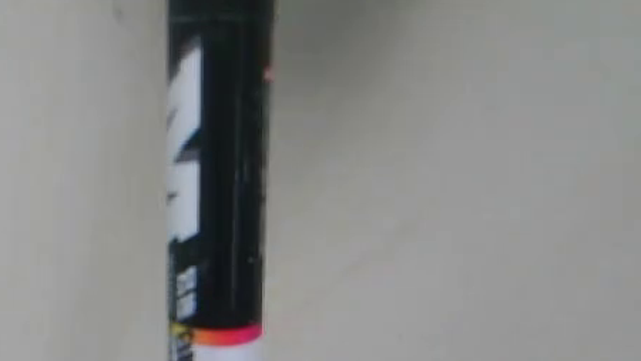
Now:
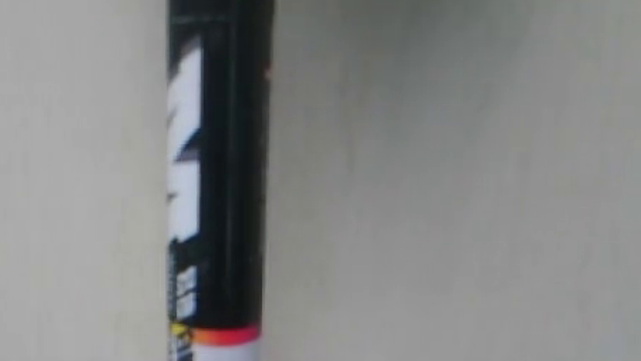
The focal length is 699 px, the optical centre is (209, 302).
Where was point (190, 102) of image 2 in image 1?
moved
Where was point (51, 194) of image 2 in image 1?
out of view
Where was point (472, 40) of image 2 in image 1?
out of view
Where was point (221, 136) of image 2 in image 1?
moved
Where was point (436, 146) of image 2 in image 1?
out of view
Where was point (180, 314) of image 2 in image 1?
moved
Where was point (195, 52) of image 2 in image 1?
moved
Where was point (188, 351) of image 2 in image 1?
moved
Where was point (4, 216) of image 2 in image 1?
out of view
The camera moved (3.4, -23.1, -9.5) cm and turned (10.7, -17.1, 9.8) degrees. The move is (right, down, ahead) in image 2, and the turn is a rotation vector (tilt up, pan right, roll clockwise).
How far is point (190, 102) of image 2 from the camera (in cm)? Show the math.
Same point in image 1: it moved, so can't triangulate
Depth ≈ 8.8 cm
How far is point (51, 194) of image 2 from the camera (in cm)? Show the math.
Same point in image 1: out of view, so can't triangulate
Depth ≈ 17.4 cm
